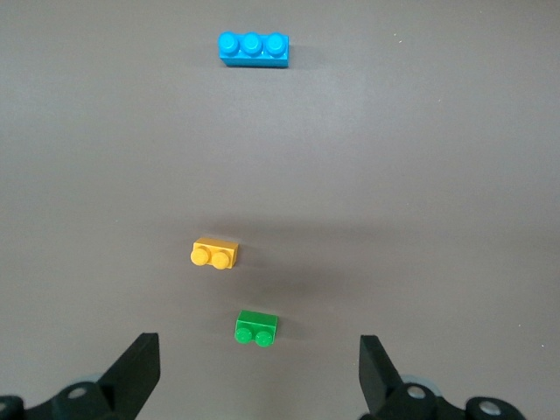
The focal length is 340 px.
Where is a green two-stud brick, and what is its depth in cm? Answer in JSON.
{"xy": [258, 328], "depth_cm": 52.7}
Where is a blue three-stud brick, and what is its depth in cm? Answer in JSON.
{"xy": [255, 49], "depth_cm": 44.9}
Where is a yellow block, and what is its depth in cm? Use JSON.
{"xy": [214, 254], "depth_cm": 50.6}
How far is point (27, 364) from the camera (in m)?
0.60
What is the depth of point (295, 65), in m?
0.50
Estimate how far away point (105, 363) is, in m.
0.60
